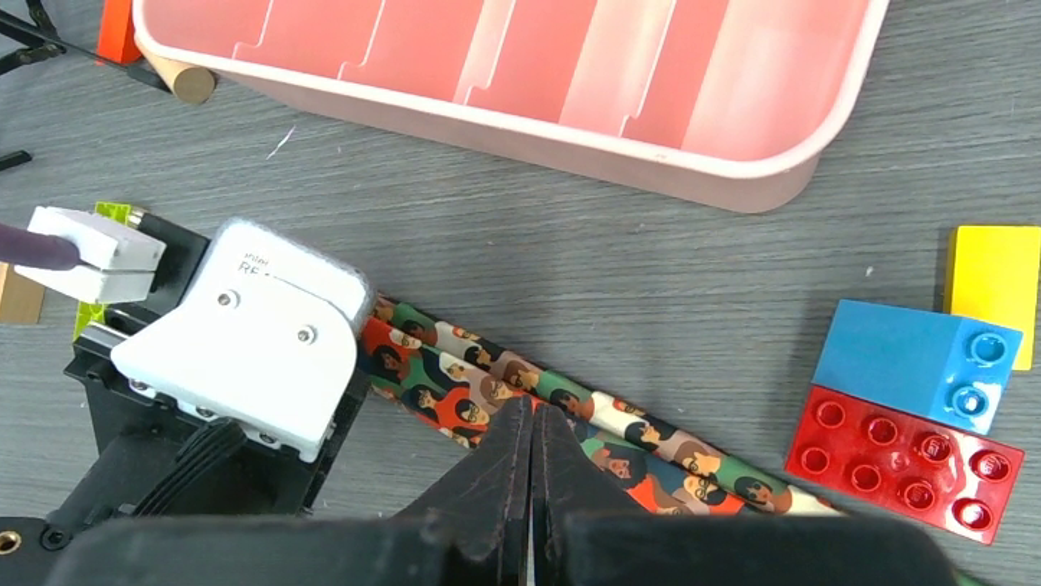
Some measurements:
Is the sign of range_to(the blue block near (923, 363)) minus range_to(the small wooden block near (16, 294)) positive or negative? negative
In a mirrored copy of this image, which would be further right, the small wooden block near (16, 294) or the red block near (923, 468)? the small wooden block
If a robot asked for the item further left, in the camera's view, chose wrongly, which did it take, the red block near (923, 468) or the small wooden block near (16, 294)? the red block
